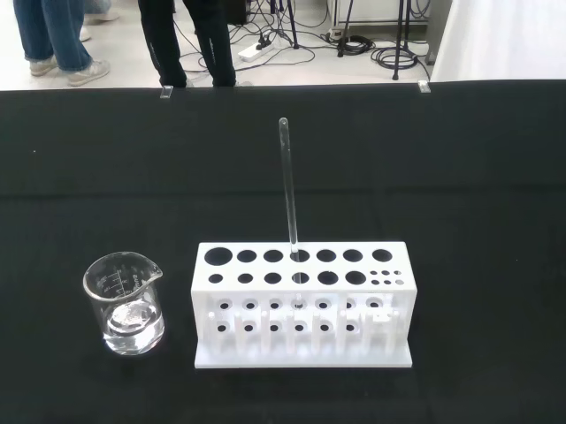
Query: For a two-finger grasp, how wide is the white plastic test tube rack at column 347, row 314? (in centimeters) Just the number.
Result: 13
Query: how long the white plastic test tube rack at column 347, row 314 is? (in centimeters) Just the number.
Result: 22
